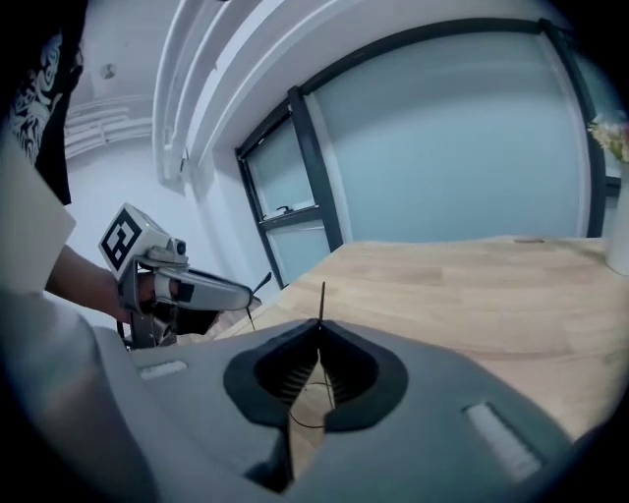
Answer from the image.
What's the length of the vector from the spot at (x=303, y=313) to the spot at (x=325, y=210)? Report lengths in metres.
0.830 m
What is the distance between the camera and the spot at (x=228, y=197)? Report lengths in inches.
56.3 in
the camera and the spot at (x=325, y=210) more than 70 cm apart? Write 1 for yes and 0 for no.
1
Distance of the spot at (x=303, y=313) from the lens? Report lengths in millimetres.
310 mm
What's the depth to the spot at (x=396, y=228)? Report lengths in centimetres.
88.8 cm
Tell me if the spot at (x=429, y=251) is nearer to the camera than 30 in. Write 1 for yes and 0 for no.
1
